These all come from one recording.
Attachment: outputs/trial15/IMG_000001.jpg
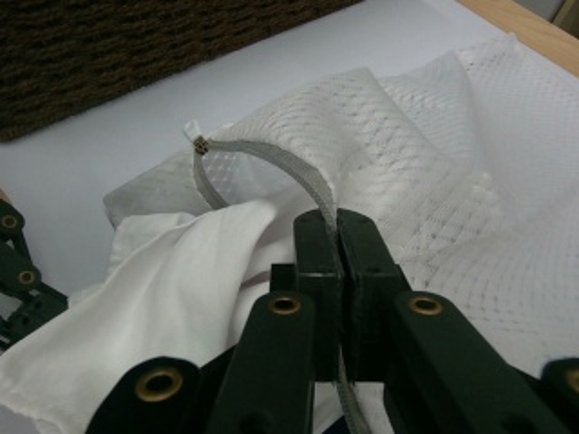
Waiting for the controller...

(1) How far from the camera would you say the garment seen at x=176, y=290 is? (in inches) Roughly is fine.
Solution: 5
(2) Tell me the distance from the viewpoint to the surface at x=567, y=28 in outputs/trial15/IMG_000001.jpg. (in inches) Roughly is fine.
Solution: 49
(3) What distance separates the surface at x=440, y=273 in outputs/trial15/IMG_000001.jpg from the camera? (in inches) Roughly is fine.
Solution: 8
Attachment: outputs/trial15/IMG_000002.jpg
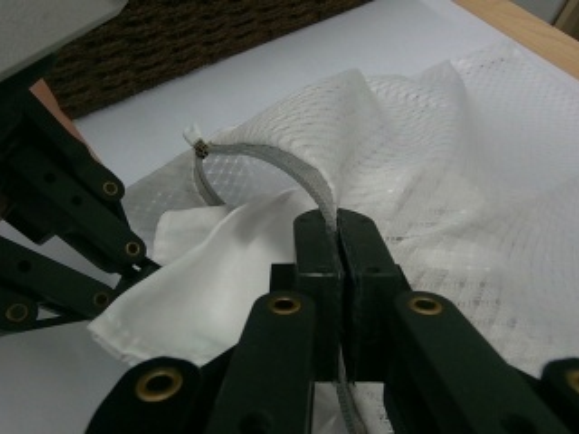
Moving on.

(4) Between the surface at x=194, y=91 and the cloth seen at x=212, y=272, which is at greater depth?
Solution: surface at x=194, y=91
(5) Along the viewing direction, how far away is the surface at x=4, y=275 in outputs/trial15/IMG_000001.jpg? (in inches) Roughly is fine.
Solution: 6
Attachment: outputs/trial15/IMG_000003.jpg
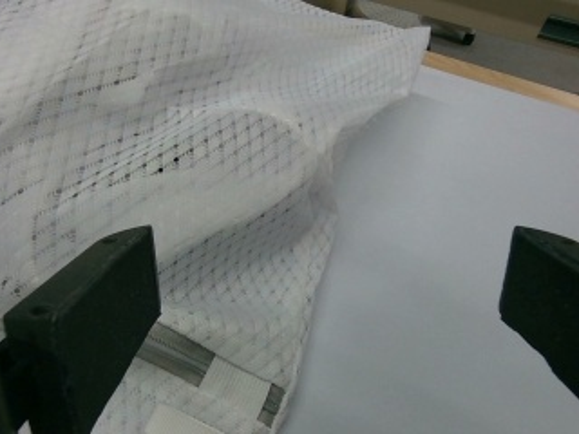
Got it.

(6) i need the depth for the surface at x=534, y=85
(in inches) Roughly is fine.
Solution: 16
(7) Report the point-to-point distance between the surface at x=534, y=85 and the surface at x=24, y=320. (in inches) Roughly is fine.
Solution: 19
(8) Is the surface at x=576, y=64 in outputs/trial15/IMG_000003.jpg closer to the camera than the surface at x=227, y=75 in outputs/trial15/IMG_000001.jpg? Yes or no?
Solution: No.
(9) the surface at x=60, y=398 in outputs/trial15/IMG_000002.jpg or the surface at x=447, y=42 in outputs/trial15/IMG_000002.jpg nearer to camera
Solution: surface at x=60, y=398 in outputs/trial15/IMG_000002.jpg
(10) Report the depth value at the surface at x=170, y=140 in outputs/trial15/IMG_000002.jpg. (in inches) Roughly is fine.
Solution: 11
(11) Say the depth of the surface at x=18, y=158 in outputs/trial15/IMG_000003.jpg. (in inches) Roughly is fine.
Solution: 6
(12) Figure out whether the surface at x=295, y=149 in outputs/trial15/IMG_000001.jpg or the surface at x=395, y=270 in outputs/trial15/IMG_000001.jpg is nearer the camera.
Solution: surface at x=395, y=270 in outputs/trial15/IMG_000001.jpg
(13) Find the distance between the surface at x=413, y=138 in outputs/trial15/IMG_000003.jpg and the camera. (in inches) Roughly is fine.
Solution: 11
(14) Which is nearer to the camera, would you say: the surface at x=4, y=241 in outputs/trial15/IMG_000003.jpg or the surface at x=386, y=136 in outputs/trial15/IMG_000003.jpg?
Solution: surface at x=4, y=241 in outputs/trial15/IMG_000003.jpg
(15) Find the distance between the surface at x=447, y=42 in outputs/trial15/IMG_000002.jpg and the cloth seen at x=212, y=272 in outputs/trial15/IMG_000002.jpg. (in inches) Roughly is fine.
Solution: 12
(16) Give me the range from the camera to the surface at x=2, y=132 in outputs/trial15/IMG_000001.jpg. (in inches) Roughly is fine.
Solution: 10
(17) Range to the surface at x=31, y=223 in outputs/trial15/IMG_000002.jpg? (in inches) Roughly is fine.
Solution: 5
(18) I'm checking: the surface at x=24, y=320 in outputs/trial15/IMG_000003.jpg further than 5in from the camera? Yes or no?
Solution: No.
